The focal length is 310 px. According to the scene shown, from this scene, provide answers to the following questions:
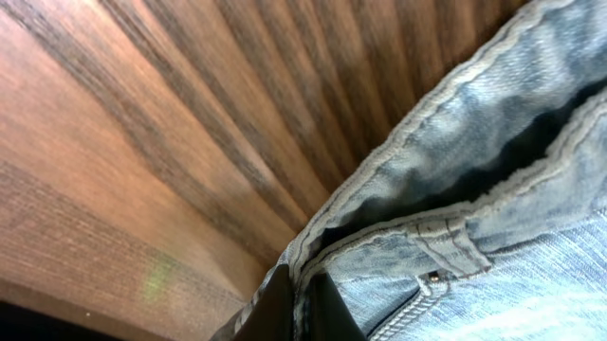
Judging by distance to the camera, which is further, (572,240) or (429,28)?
(572,240)

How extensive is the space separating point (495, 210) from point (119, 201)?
0.111 m

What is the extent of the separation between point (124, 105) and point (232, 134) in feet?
0.085

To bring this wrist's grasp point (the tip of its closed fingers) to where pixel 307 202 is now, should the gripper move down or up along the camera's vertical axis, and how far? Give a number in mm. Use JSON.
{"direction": "up", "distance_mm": 24}

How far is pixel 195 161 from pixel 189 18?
3.8 centimetres

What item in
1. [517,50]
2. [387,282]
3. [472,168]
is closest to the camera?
[517,50]

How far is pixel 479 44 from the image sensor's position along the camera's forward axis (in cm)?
6.7

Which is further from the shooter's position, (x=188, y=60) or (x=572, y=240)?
(x=572, y=240)

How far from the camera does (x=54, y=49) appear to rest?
6.4 cm

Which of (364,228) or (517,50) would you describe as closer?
(517,50)

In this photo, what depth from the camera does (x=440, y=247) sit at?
0.091 metres

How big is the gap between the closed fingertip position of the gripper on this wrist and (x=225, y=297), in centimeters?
6.1

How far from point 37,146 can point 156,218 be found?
0.037 metres

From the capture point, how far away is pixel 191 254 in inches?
4.55

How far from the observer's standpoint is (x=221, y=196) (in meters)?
0.095

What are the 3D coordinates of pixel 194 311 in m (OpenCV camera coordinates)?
(-0.053, 0.067, 0.147)

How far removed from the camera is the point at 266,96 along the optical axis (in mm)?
73

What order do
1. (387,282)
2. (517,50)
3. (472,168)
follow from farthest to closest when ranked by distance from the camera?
(387,282) → (472,168) → (517,50)

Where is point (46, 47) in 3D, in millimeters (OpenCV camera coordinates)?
(-54, -26, 63)

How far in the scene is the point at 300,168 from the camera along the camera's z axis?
0.089 m

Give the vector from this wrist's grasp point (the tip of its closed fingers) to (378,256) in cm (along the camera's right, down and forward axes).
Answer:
(2.3, -0.8, -0.3)

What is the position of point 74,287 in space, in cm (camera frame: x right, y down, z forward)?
(-9.7, 4.9, 12.8)

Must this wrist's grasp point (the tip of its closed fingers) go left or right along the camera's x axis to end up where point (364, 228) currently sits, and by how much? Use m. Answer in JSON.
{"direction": "right", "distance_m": 0.018}

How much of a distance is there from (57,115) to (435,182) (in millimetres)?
97

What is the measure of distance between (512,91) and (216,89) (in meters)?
0.065

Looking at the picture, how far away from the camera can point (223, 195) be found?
9.5cm

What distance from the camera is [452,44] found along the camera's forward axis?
6.7cm
